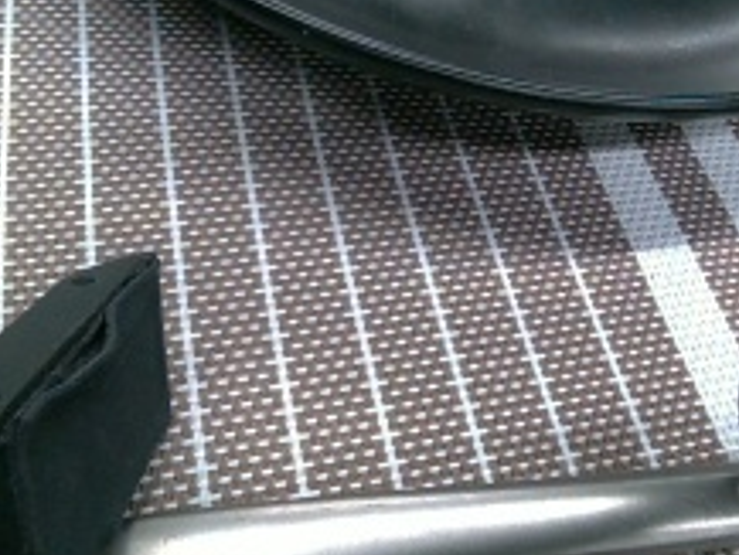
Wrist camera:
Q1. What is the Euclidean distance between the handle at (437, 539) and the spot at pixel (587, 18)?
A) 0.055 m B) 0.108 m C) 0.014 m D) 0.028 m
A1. B)

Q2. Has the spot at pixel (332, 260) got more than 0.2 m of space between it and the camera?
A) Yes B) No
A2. B)

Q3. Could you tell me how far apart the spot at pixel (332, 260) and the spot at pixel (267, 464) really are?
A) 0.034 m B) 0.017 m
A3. A)

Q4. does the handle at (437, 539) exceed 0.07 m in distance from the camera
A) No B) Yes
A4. B)

